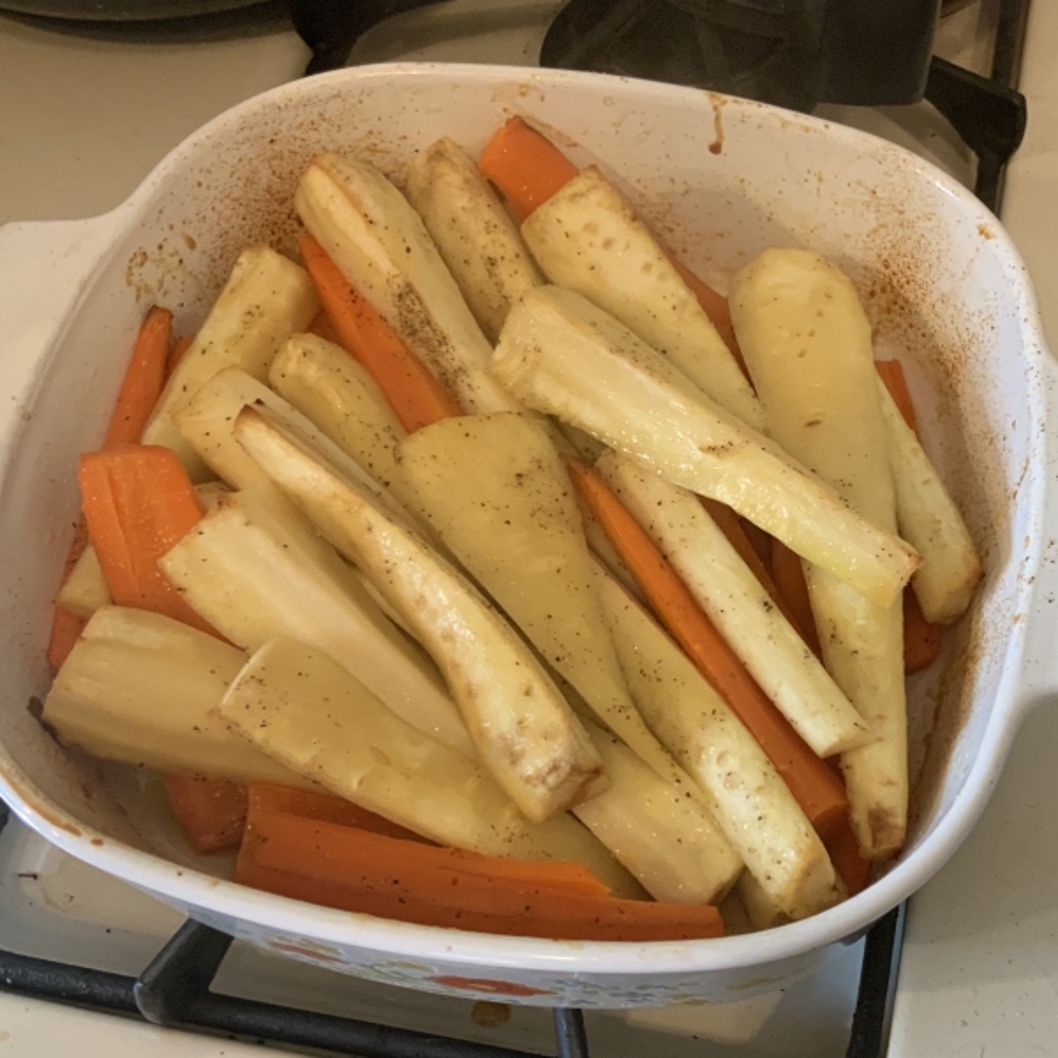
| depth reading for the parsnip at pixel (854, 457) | 39cm |
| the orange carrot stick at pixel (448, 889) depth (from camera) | 34cm |
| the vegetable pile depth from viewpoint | 37cm |
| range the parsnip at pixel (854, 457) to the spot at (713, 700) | 7cm |
